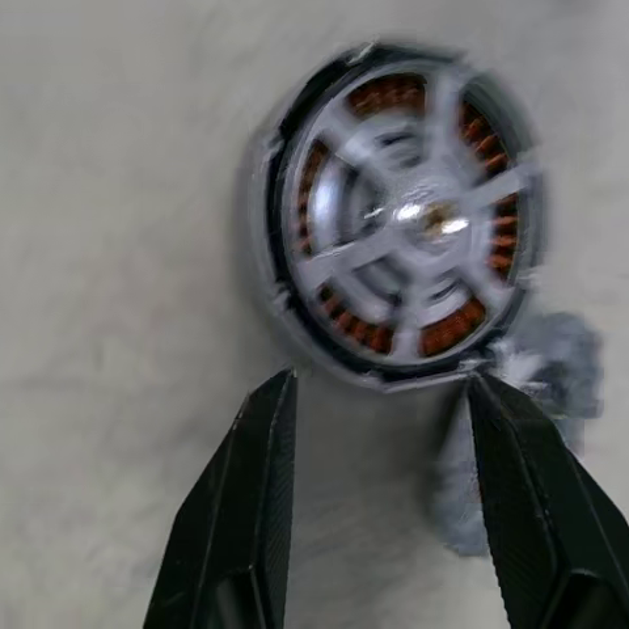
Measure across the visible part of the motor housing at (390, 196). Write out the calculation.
Physical span ≈ 9.5 cm
Edges: (390, 42), (390, 391)
Span in pixels = 391 - 42 = 349 px
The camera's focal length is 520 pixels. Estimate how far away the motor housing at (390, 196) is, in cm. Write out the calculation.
Depth = focal length * physical span / span in pixels = 520 * 9.5 / 349 = 14.2 cm
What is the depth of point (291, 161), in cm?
12.9
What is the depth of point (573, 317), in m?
0.17
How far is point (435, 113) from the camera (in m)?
0.14
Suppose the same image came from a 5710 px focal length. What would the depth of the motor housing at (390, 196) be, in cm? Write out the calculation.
Depth = focal length * physical span / span in pixels = 5710 * 9.5 / 349 = 155.4 cm
